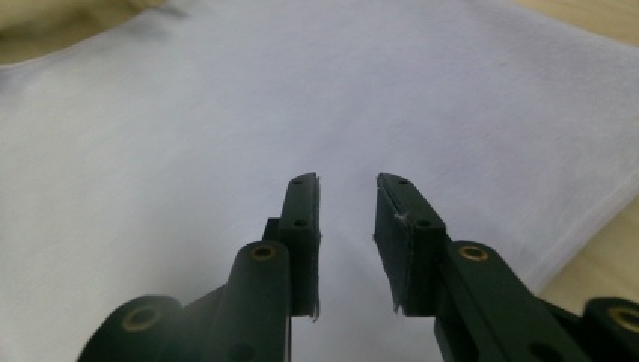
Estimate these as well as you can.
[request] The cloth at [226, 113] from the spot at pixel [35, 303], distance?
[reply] 16.1cm
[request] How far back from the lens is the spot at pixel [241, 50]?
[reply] 27.3cm
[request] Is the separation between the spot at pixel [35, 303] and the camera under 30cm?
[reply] yes
